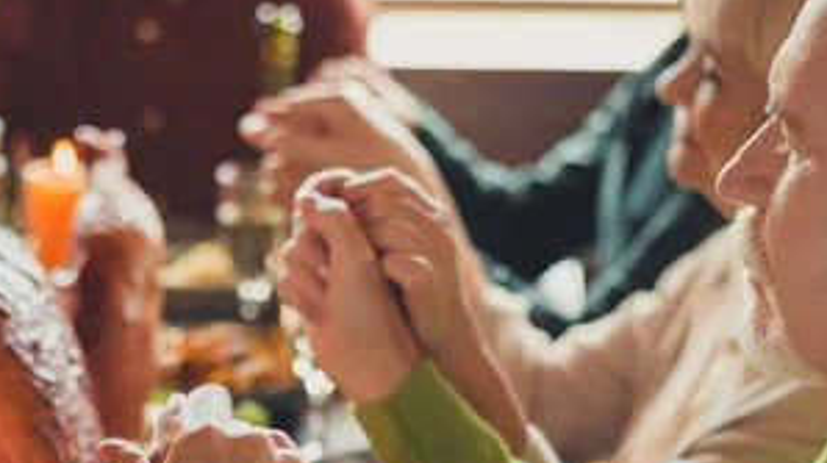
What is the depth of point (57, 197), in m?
2.090
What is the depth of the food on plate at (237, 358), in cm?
214.8
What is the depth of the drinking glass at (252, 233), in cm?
224.2
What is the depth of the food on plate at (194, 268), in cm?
250.4
